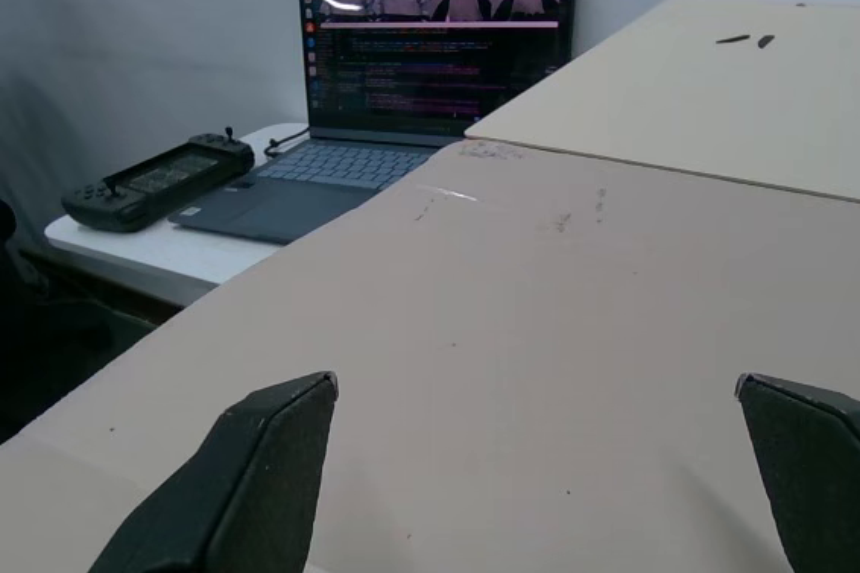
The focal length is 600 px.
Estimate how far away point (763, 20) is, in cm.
50.0
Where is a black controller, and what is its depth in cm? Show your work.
Position in the image: (160, 180)
Endpoints: (80, 223), (250, 146)
Size in pixels = √((250 - 80)² + (223 - 146)²) = 187 px
Actual size ≈ 21.6 cm
Depth = focal length × actual size / size in pixels = 600 × 21.6 / 187 = 69.3 cm
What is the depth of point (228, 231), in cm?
62.9
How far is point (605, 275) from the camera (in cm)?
20.7
